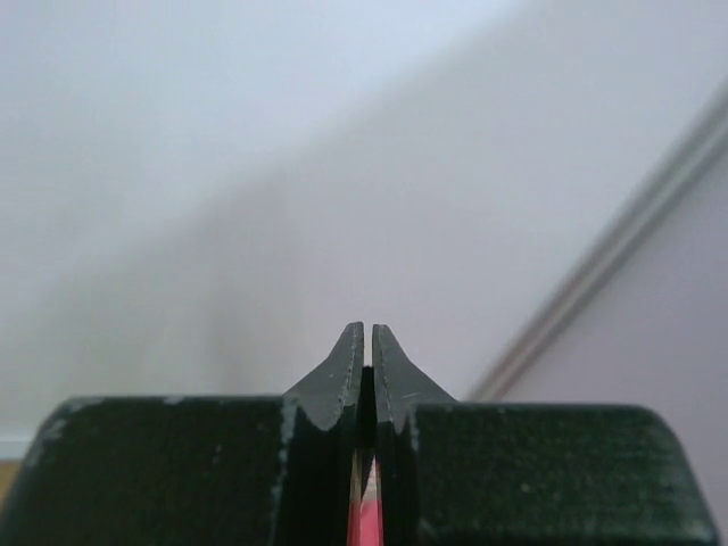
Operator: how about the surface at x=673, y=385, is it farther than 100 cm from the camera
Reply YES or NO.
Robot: NO
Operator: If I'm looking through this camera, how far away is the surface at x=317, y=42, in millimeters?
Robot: ~330 mm
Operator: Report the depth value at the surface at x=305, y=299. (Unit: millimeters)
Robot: ~507 mm
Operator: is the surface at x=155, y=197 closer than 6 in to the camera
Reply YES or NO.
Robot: NO
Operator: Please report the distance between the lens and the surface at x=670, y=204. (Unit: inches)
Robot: ~17.8 in
